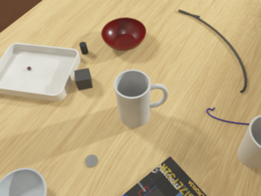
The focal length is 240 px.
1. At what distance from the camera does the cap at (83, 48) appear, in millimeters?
Roughly 620 millimeters
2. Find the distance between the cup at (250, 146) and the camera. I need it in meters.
Roughly 0.40 meters
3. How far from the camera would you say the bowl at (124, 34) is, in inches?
Roughly 26 inches
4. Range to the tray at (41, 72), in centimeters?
Roughly 61 centimeters
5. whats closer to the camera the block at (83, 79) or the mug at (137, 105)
The mug
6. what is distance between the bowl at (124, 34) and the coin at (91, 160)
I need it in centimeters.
Roughly 37 centimeters
